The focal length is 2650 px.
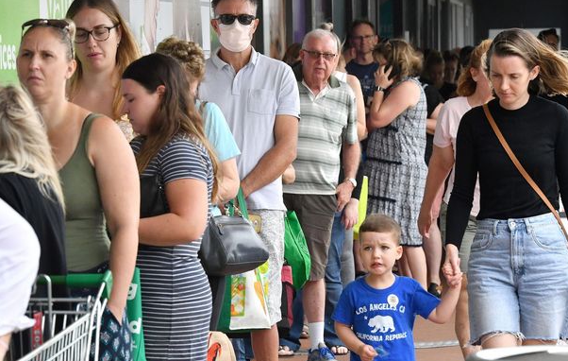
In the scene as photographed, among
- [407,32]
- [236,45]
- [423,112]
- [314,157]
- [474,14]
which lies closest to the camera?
[236,45]

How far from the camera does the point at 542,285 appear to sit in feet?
32.7

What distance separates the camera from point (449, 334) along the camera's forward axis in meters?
17.0

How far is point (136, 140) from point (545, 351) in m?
3.53

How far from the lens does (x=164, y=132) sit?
347 inches

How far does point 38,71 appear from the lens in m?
7.89

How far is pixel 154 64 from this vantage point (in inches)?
347

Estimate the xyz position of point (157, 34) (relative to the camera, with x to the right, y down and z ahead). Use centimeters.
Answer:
(-77, -88, 1600)

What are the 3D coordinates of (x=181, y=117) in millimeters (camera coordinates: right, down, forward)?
(-343, -210, 8859)

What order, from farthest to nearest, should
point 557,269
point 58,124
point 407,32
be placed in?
point 407,32 > point 557,269 > point 58,124

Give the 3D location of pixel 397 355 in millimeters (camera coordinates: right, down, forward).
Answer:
(454, 699, 10564)

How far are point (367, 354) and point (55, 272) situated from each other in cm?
364

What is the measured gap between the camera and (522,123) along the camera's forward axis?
1005 cm

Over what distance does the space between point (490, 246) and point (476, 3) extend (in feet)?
173

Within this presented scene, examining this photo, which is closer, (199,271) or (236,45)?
(199,271)

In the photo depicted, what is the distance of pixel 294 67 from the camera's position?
1534 centimetres

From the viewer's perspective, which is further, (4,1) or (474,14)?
(474,14)

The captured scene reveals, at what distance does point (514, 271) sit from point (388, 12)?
2519cm

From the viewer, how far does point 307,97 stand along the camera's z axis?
14.7 meters

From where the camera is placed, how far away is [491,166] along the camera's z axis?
33.1ft

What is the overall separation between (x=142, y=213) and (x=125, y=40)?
1691 mm

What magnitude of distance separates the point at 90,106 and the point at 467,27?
160ft

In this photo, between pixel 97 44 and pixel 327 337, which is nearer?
pixel 97 44
